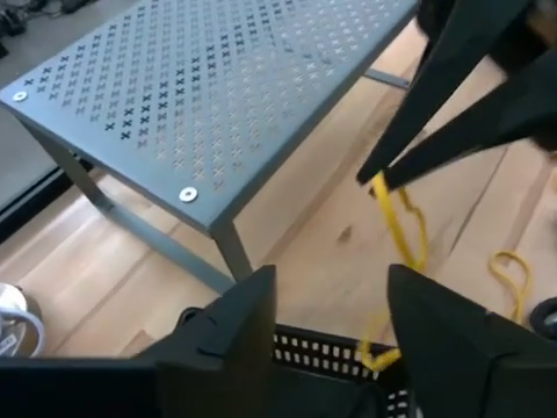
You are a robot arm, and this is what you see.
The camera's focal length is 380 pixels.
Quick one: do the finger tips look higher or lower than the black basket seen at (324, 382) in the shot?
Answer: higher
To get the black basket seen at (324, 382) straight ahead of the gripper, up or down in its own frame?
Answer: down
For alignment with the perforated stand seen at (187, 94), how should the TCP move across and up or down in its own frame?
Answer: left: 8.6 cm, up: 4.4 cm
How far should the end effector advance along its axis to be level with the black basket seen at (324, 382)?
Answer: 11.2 cm
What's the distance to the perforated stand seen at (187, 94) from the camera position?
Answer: 24.9 cm
